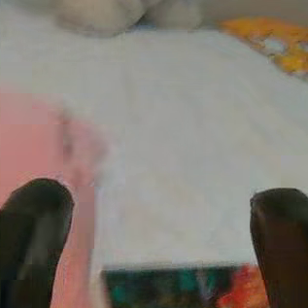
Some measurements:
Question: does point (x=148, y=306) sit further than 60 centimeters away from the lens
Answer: Nope.

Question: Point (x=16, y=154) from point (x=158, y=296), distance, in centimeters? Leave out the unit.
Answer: 16.7

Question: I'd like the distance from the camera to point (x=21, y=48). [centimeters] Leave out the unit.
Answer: 81.2

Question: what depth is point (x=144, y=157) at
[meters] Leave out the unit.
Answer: 0.516

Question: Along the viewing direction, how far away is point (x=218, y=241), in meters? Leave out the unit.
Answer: 0.402

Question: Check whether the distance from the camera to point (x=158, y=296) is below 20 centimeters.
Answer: Nope.

